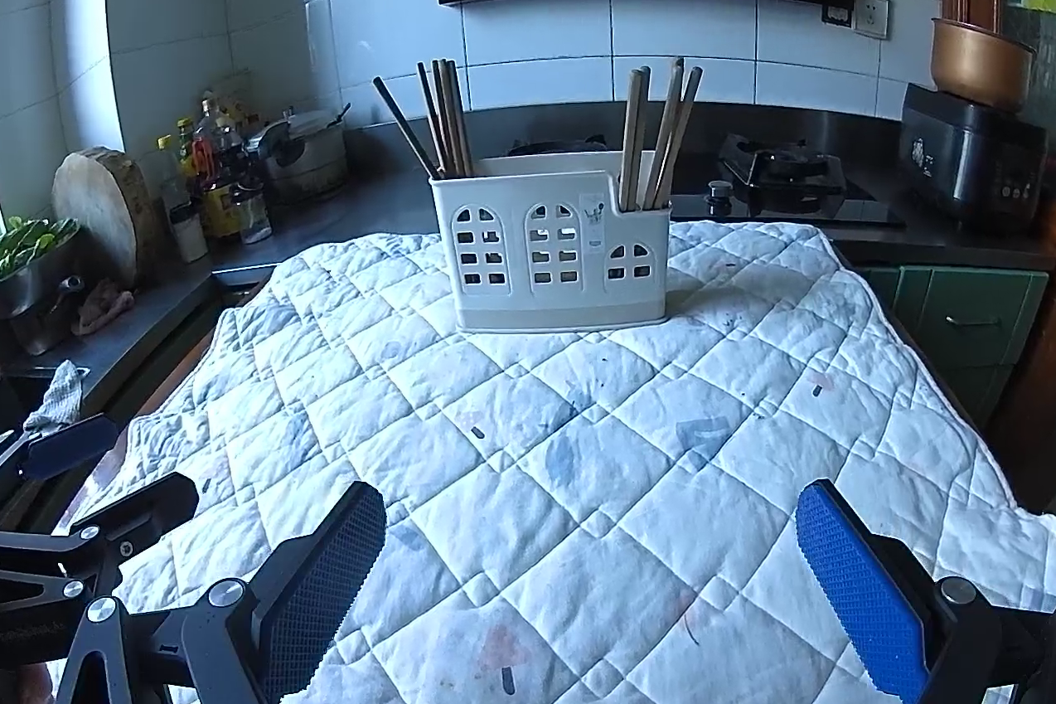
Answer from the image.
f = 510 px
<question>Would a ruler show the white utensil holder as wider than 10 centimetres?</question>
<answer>yes</answer>
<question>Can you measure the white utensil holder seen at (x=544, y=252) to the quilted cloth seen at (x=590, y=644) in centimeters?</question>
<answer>about 29.6 centimetres</answer>
